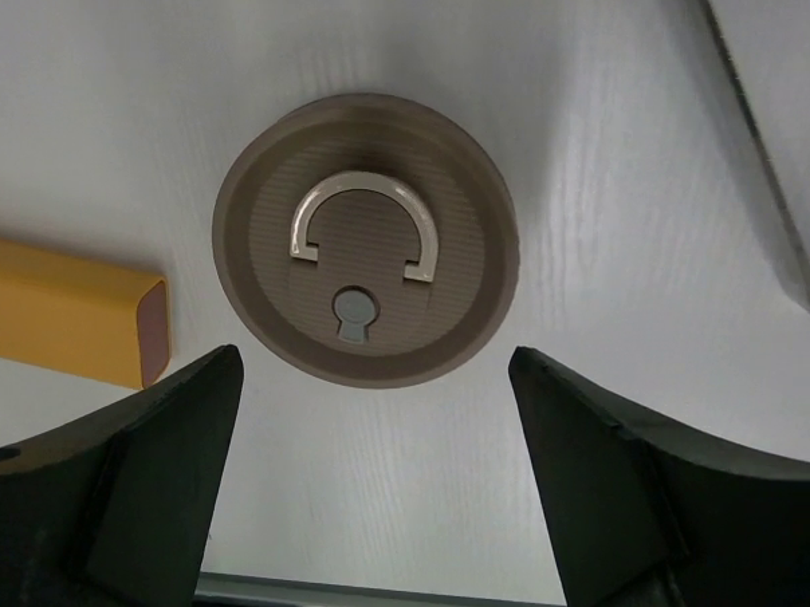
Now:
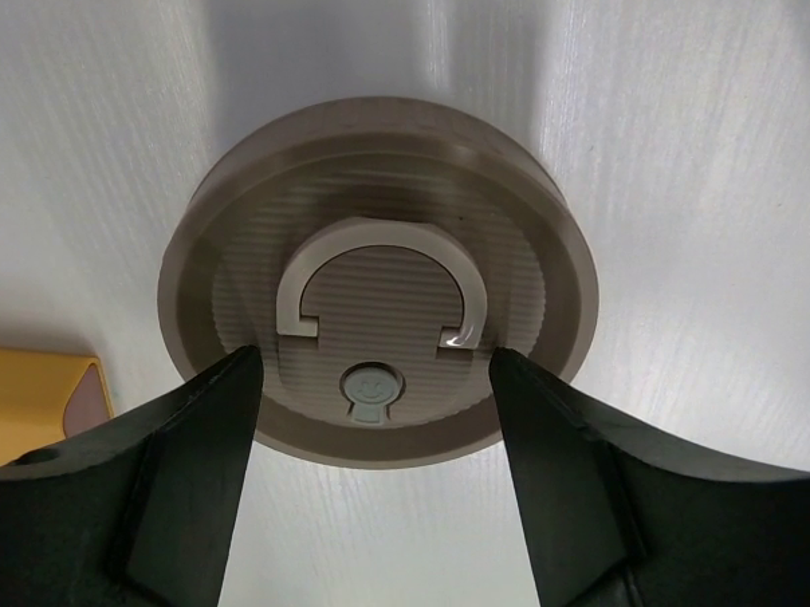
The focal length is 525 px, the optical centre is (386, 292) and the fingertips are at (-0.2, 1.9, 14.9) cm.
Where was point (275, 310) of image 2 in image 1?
[289, 237]
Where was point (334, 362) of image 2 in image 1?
[328, 283]
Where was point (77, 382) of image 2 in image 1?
[148, 289]
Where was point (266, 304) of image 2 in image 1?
[284, 233]
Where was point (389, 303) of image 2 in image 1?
[369, 236]
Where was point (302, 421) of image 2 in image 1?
[303, 337]
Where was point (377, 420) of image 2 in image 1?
[358, 338]
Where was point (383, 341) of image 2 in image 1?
[364, 268]
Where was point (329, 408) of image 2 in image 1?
[323, 324]
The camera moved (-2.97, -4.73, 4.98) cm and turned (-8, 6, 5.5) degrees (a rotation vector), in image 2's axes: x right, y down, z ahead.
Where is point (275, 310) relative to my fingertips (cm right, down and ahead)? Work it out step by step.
Match in image 1: (289, 237)
Lens distortion: small
Without the rotation = (289, 237) rotated by (8, -6, -5.5) degrees = (219, 172)
Shift in y = 172 - 310 = -138 px
Pixels from centre = 172 - 292 = -120 px
Depth = (focal length * move down - pixels from centre * move ahead) / shift = (525 * (-4.73) - (-120) * 4.98) / (-138) = (-2483.25 - (-597.6)) / (-138) = -1885.65 / (-138) = 13.7 cm
Right of the camera = (x - centre x) * depth / focal length = (275 - 386) * 13.7 / 525 = -2.9 cm
Down from the camera = (y - centre y) * depth / focal length = (310 - 292) * 13.7 / 525 = 0.5 cm
From the fingertips = (right, down, depth) - fingertips = (-2.9, 0.5, 13.7) - (-0.2, 1.9, 14.9) = (-2.7, -1.4, -1.2) cm
Would closing now pinch that exact spot? no
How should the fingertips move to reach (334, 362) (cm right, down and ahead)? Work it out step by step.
Match in image 1: (328, 283)
Lens distortion: small
Without the rotation = (328, 283) rotated by (8, -6, -5.5) degrees = (266, 217)
Shift in y = 217 - 362 = -145 px
Pixels from centre = 217 - 292 = -75 px
Depth = (focal length * move down - pixels from centre * move ahead) / shift = (525 * (-4.73) - (-75) * 4.98) / (-145) = (-2483.25 - (-373.5)) / (-145) = -2109.75 / (-145) = 14.6 cm
Right of the camera = (x - centre x) * depth / focal length = (334 - 386) * 14.6 / 525 = -1.4 cm
Down from the camera = (y - centre y) * depth / focal length = (362 - 292) * 14.6 / 525 = 1.9 cm
From the fingertips = (right, down, depth) - fingertips = (-1.4, 1.9, 14.6) - (-0.2, 1.9, 14.9) = (-1.2, 0.0, -0.3) cm
Would closing now pinch that exact spot? yes
